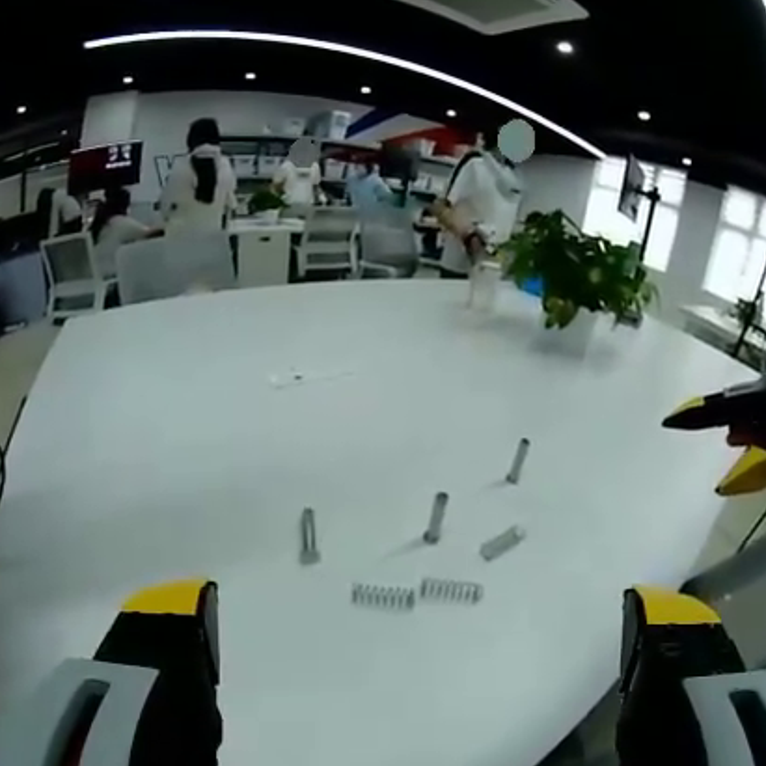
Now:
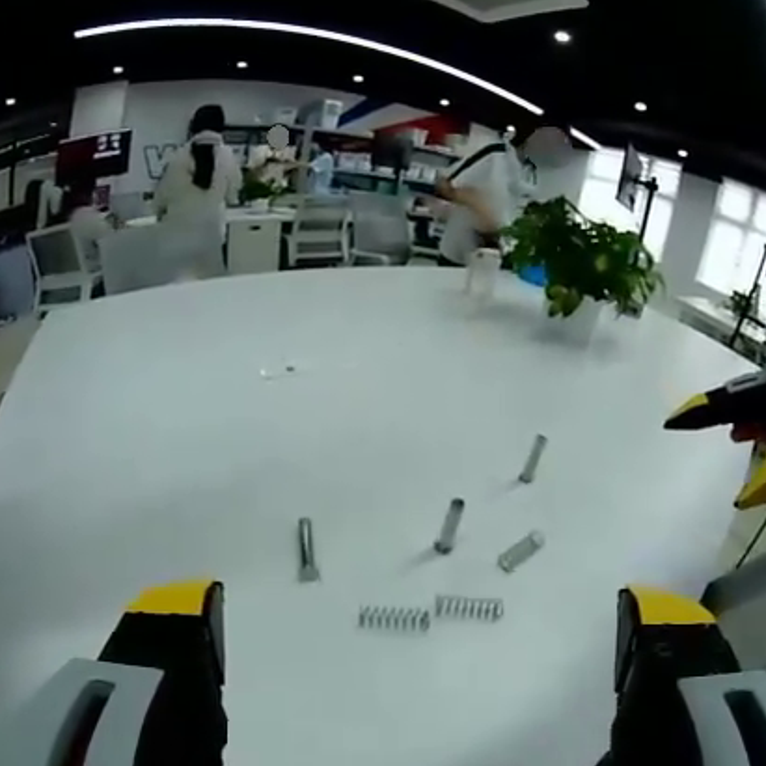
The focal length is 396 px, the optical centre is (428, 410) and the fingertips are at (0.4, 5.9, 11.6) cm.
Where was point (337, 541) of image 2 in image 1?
[335, 529]
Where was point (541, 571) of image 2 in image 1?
[523, 561]
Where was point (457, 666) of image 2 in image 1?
[439, 643]
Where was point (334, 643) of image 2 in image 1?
[328, 619]
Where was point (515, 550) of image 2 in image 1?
[497, 541]
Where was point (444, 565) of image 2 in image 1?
[430, 553]
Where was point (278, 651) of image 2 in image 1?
[279, 624]
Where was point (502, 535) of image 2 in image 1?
[485, 528]
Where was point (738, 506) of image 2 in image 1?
[720, 492]
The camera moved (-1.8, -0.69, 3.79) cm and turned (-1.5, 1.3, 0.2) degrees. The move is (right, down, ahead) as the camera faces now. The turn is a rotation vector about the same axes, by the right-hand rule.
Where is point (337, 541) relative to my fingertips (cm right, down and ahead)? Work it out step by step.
Same point in image 1: (335, 529)
Lens distortion: small
With the camera's turn undone = (335, 529) rotated by (1.5, -1.3, -0.2) degrees = (327, 519)
Parallax in y = 519 - 541 = -22 px
Pixels from centre = 519 - 410 = 109 px
Depth = (focal length × move down - pixels from centre × move ahead) / parallax = (396 × (-0.69) - 109 × 3.79) / (-22) = (-273.24 - 413.11) / (-22) = -686.35 / (-22) = 31.2 cm
Right of the camera ≈ -7.6 cm
Down from the camera ≈ 10.9 cm
From the fingertips = (right, down, depth) - fingertips = (-7.6, 10.9, 31.2) - (0.4, 5.9, 11.6) = (-8.0, 5.0, 19.6) cm
Between the fingers? no
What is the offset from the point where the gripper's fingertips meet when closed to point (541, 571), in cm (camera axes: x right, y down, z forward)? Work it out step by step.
Same point in image 1: (523, 561)
Lens distortion: too large to triangulate
Depth by eye ≈ 32.2 cm
Right of the camera ≈ 10.1 cm
Down from the camera ≈ 14.3 cm
From the fingertips = (right, down, depth) - fingertips = (10.1, 14.3, 32.2) - (0.4, 5.9, 11.6) = (9.7, 8.4, 20.6) cm
Between the fingers? no
